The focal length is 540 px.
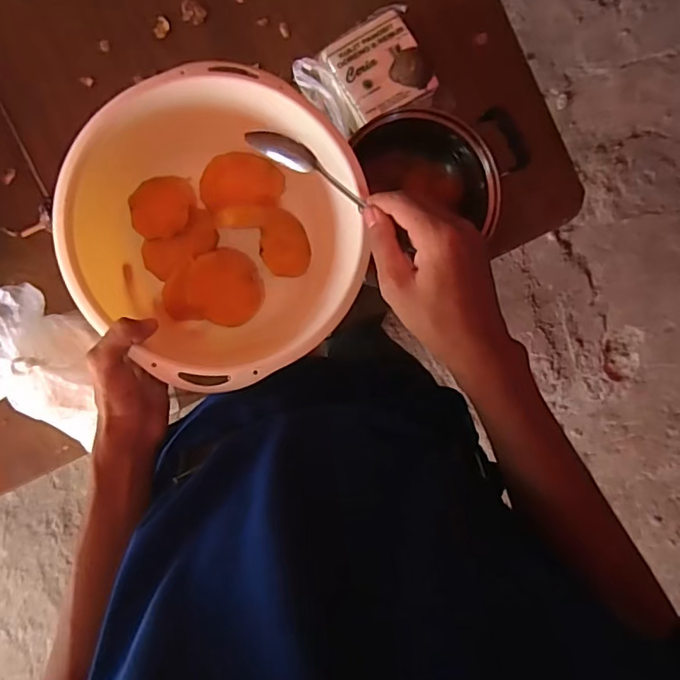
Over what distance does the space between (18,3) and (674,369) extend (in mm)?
1628

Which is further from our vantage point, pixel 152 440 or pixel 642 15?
pixel 642 15

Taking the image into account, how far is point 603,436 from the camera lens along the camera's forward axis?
1475 millimetres

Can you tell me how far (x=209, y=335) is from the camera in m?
0.51

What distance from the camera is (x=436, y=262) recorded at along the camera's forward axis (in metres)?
0.35

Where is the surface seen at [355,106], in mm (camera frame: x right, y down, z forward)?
(16, -274, 629)

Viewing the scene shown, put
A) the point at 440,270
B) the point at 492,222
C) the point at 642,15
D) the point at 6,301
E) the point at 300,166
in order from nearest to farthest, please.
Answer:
the point at 440,270 < the point at 300,166 < the point at 6,301 < the point at 492,222 < the point at 642,15

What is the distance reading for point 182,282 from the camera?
487 mm

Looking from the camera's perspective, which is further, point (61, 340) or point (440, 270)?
point (61, 340)

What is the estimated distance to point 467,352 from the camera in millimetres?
359

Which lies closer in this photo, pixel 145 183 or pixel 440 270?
pixel 440 270

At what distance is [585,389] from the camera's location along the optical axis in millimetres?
1477

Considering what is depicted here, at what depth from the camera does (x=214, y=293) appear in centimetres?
50.0

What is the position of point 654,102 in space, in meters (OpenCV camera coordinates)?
(0.861, -0.658, 1.532)

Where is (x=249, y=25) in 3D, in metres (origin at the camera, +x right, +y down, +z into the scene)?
(-0.112, -0.385, 0.646)

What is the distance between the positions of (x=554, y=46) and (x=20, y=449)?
61.63 inches

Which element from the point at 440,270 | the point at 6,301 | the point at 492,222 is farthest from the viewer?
the point at 492,222

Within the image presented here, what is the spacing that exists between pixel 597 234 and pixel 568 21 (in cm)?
57.7

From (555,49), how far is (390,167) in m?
1.14

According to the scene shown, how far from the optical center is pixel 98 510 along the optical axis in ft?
1.26

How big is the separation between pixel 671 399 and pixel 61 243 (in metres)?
1.60

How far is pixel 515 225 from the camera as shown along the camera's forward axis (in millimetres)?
725

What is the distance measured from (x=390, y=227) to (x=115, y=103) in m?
0.24
